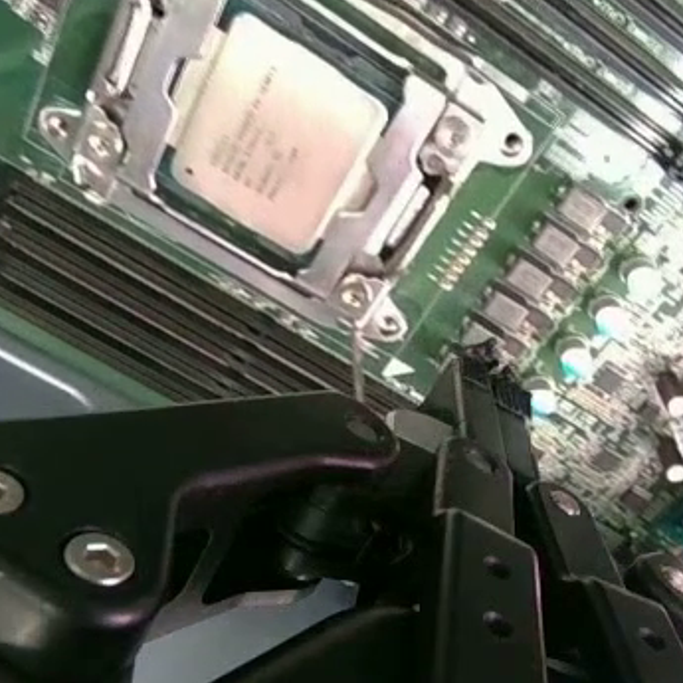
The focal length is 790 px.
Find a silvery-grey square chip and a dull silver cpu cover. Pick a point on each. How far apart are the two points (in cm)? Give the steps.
Silvery-grey square chip: pixel (272, 127), depth ≈ 17.8 cm
Dull silver cpu cover: pixel (420, 139), depth ≈ 17.8 cm
Gap in the image plane ≈ 3.4 cm
Depth gap = 17.8 − 17.8 = 0.0 cm
Total distance = √(gap in the image plane² + depth gap²) = √(3.4² + 0.0²) = 3.4 cm
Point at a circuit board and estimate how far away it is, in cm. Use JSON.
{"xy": [618, 216], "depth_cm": 19.0}
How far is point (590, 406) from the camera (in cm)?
22.0
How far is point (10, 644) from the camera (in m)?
0.07
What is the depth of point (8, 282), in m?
0.21
